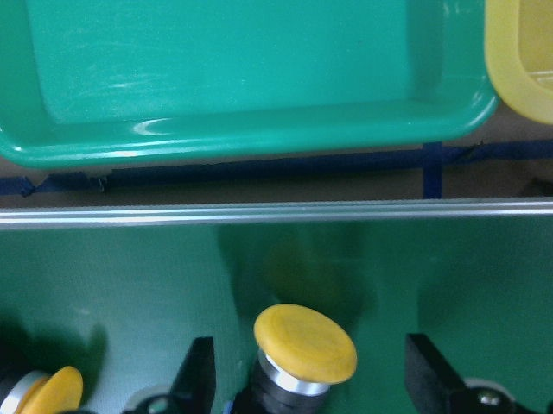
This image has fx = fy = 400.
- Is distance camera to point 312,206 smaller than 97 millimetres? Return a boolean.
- False
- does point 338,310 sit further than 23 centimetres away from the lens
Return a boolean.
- False
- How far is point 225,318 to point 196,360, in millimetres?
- Around 33 millimetres.
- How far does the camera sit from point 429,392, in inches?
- Around 4.5 inches.
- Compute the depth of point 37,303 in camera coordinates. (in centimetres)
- Around 16.5 centimetres.
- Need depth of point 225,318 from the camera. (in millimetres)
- Around 163 millimetres.
